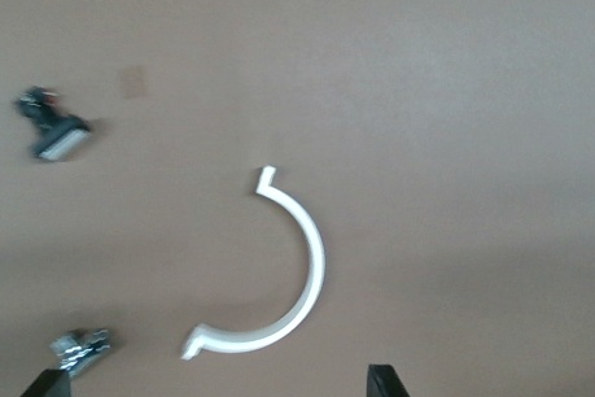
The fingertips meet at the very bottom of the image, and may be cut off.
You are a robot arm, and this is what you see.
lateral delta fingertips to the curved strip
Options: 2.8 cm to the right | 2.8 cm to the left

2.8 cm to the left

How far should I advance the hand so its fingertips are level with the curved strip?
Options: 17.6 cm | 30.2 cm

30.2 cm

